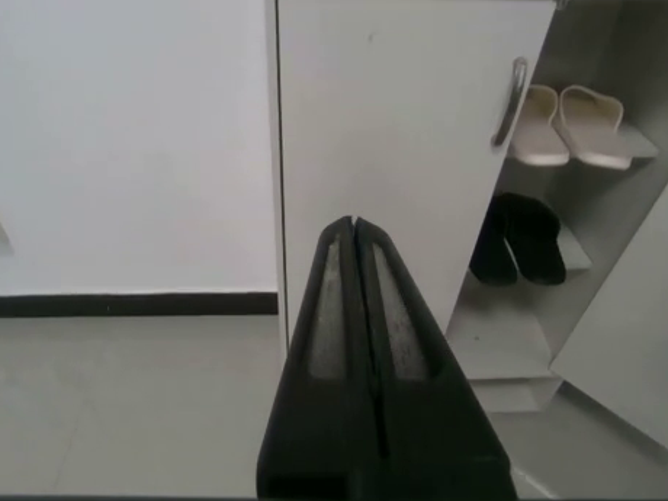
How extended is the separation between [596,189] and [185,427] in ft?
2.546

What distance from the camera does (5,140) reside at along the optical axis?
712mm

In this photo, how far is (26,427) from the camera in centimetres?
82.1

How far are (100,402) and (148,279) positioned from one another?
0.798ft

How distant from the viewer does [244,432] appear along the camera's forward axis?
2.745 feet

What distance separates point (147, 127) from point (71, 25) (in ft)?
0.527

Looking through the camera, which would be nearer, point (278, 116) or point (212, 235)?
point (278, 116)

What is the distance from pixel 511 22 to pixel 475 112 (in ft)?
0.263

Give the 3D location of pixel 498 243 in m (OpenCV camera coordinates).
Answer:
(0.250, -0.011, 0.736)

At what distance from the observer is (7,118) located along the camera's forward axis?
0.690 meters

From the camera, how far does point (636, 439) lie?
0.883 metres

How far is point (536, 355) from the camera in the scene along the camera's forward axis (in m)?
0.841

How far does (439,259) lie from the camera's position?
0.581m

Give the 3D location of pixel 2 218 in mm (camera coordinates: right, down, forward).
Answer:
(-581, -56, 809)

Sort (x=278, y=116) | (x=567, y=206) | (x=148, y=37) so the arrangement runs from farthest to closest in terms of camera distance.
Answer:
(x=567, y=206)
(x=148, y=37)
(x=278, y=116)

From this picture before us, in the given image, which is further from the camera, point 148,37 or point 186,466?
point 186,466

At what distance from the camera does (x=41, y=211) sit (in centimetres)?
80.3

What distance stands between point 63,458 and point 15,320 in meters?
0.338

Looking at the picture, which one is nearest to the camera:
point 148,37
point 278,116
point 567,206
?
point 278,116

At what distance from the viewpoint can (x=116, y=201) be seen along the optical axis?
0.800 meters

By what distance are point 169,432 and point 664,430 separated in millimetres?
792

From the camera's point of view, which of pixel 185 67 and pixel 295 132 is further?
pixel 185 67

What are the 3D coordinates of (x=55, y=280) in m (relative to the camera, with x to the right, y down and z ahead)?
(-0.548, 0.060, 0.915)
